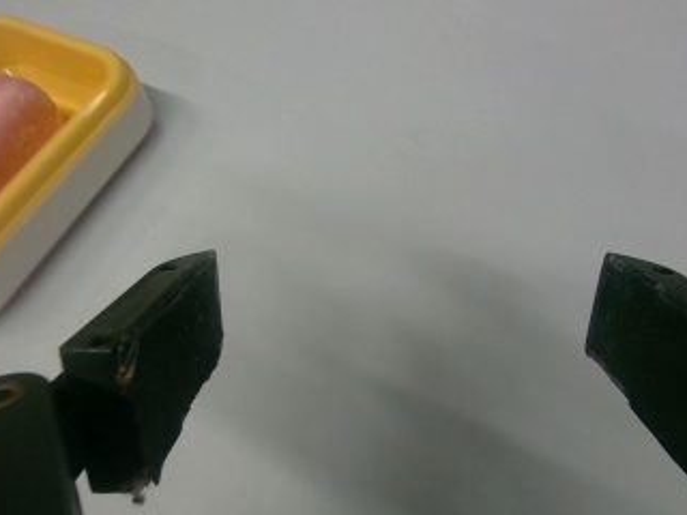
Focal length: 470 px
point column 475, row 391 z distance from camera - 16.5 centimetres
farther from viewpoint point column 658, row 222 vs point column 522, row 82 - point column 522, row 82
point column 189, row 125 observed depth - 22.6 centimetres
